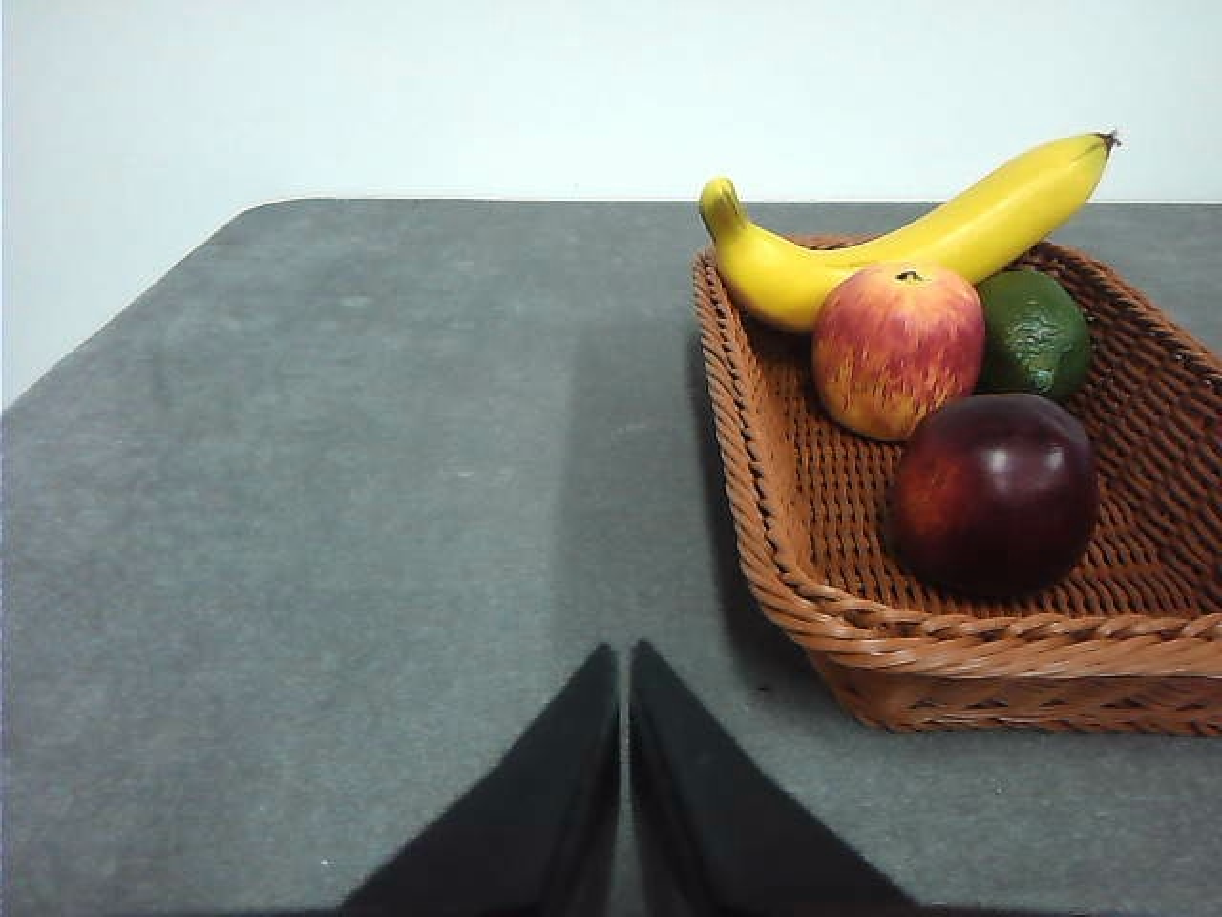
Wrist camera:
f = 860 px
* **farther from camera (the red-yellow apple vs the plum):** The red-yellow apple
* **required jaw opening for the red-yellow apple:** 68 mm
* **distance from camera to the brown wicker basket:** 205 mm
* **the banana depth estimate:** 403 mm
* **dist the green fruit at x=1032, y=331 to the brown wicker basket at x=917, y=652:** 213 mm
